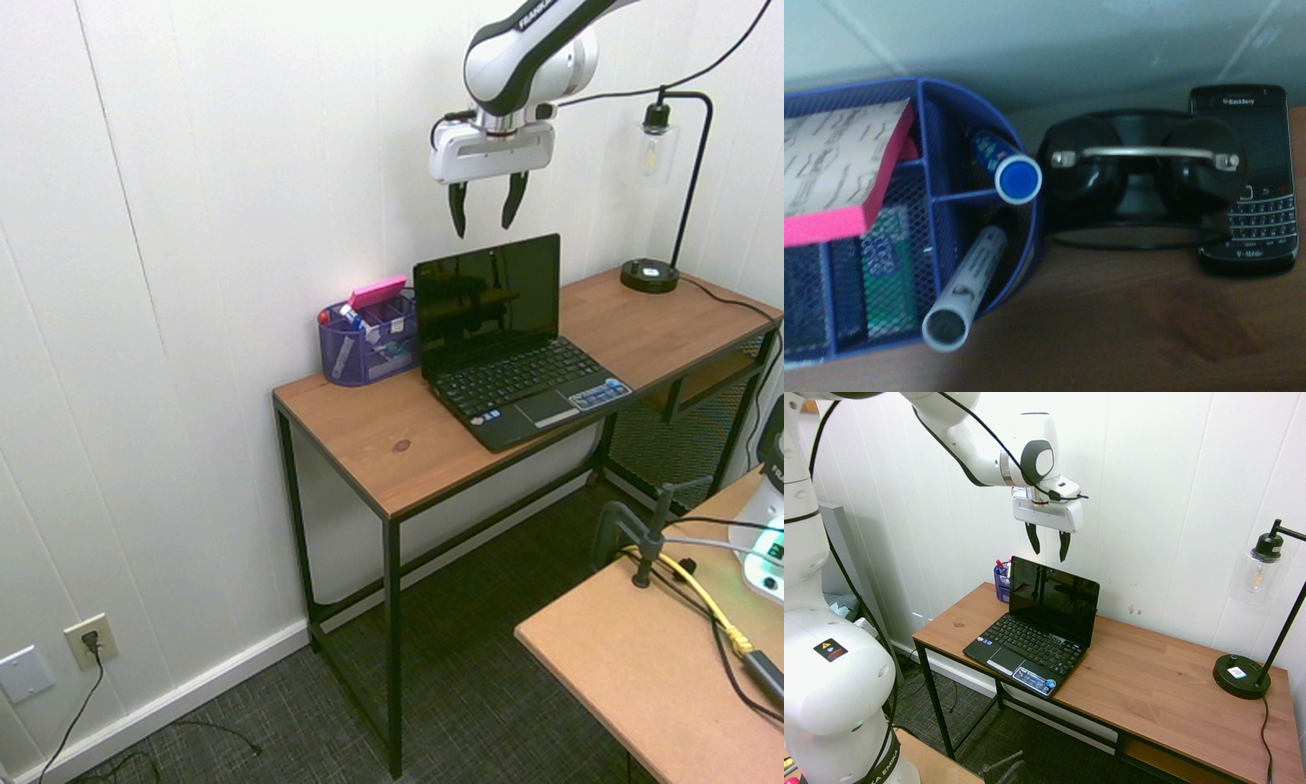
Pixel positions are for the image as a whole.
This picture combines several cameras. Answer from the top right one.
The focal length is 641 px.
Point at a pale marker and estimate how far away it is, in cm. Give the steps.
Pixel: (968, 292)
Edges: (950, 279), (984, 296)
Size in the image = sqrt((984 - 950)^2 + (296 - 279)^2) = 38 px
True size ≈ 1.5 cm
Distance from the camera = focal length * true size / size in the image = 641 * 1.5 / 38 = 25.3 cm
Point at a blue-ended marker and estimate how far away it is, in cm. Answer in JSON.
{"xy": [1019, 180], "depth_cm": 24.4}
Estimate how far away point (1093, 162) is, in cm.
26.6
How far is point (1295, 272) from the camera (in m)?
0.371
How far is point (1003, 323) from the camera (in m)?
0.361
